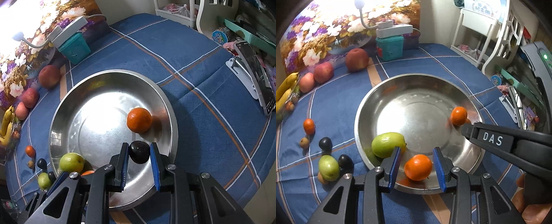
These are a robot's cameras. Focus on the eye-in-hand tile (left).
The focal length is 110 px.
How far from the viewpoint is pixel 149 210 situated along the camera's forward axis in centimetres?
11.9

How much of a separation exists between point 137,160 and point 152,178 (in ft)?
0.14

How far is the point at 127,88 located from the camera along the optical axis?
197 millimetres

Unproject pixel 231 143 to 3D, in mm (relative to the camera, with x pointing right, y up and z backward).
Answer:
(149, -48, -129)

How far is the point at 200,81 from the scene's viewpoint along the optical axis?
182 mm

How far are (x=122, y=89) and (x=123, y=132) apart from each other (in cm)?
7.7

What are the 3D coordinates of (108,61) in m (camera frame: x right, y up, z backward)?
(-0.071, 0.124, -0.253)

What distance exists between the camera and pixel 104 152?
0.566ft

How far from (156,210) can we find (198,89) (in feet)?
0.68

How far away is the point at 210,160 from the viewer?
0.13 meters

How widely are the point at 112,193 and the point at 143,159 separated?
0.09 meters

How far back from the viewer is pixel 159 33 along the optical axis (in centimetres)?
26.6

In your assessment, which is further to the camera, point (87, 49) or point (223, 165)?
point (87, 49)

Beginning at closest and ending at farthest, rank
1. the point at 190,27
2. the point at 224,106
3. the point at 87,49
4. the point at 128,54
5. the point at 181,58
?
the point at 224,106 < the point at 181,58 < the point at 128,54 < the point at 87,49 < the point at 190,27

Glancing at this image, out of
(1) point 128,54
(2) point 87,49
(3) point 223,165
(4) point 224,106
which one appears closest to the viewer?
(3) point 223,165

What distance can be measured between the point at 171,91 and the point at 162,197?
17.0 centimetres

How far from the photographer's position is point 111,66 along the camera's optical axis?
24.2cm

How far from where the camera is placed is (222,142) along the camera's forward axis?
134mm

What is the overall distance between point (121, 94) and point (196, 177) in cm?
17.6

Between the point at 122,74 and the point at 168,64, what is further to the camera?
the point at 168,64

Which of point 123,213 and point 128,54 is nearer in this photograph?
point 123,213

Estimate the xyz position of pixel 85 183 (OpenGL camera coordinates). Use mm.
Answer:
(-36, -49, -60)

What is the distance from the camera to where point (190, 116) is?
0.535ft
